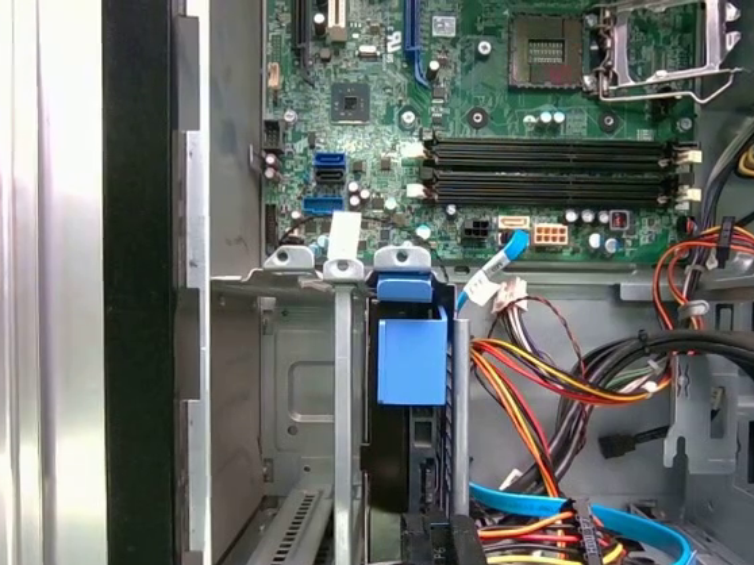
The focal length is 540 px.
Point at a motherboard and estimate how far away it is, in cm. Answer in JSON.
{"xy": [450, 120], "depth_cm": 30.3}
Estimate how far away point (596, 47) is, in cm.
30.3
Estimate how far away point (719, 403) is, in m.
0.268
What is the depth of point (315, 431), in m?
0.321
